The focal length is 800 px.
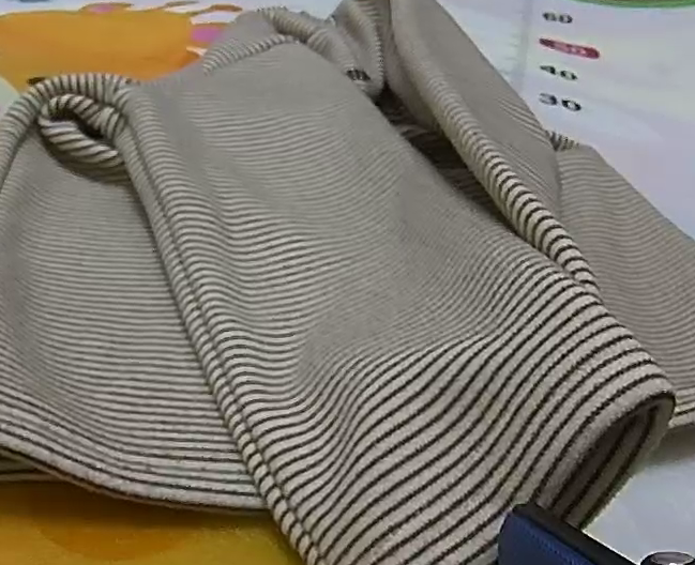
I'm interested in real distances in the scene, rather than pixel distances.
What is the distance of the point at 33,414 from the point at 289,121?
0.663ft

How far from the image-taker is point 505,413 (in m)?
0.165

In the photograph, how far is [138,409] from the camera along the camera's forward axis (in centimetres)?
21.4

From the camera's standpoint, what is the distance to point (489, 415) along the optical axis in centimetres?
16.7

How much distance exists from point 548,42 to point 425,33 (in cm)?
41.2

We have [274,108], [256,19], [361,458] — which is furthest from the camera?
[256,19]

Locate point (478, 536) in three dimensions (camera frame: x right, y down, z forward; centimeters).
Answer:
(2.7, 5.1, 15.6)

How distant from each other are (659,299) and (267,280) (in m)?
0.162

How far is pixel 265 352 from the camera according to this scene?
0.755ft

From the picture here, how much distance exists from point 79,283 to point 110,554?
0.371ft

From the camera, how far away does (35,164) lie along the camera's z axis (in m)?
0.320

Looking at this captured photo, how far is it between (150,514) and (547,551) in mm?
111

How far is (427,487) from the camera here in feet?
0.548

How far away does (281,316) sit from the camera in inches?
9.66

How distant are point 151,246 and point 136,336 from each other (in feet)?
0.195

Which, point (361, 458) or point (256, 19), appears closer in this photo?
point (361, 458)

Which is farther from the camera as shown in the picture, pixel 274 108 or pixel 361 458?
pixel 274 108

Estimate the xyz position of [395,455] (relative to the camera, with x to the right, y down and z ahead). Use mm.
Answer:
(11, 38, 176)

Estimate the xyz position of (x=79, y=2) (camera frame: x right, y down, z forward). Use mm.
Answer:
(-220, -240, 621)

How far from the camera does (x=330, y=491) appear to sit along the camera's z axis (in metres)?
0.181

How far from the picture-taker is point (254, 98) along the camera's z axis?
36.8 centimetres

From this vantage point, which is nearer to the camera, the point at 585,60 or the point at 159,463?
the point at 159,463

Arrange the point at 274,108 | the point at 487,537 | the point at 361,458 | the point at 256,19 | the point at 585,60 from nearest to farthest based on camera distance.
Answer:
the point at 487,537
the point at 361,458
the point at 274,108
the point at 256,19
the point at 585,60
